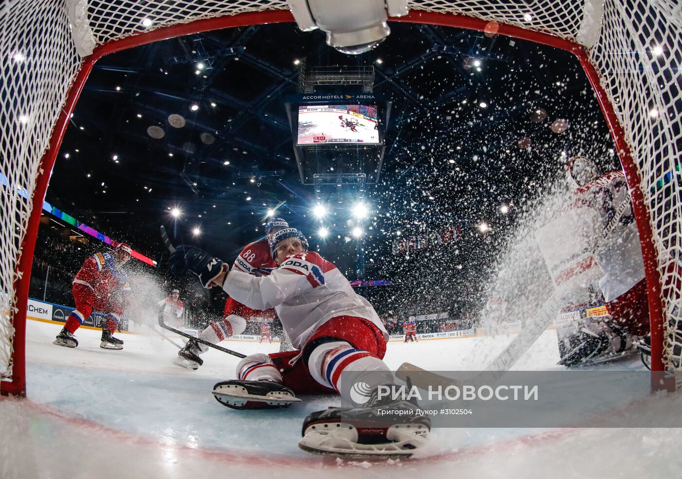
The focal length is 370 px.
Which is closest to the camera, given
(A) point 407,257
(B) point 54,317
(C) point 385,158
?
(B) point 54,317

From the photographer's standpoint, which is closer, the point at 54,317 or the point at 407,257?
the point at 54,317

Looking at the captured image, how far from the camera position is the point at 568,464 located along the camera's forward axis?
864 mm

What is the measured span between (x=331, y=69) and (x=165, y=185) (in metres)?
6.43

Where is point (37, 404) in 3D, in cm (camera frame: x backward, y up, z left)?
(-132, -59, 108)

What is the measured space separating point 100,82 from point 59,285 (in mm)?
3818

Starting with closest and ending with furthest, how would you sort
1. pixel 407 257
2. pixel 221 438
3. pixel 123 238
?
1. pixel 221 438
2. pixel 123 238
3. pixel 407 257

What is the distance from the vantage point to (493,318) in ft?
15.2

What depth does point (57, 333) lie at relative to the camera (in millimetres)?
4555

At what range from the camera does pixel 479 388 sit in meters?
1.51

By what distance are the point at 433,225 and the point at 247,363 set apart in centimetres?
1148

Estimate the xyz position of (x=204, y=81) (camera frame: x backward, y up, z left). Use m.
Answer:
(-6.88, 2.93, 2.53)

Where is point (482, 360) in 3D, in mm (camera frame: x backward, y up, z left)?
(-3832, -1249, -1457)

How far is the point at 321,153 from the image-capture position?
6.92 m

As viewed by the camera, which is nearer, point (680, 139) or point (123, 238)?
point (680, 139)

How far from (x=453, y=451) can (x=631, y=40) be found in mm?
1530

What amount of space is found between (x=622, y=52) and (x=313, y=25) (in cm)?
121

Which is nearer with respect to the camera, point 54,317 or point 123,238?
point 54,317

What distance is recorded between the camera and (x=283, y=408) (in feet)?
5.17

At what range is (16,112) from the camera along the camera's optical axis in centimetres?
144

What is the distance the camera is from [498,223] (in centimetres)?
1210

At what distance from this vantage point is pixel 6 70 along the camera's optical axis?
55.6 inches

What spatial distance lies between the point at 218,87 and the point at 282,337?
5.03 m
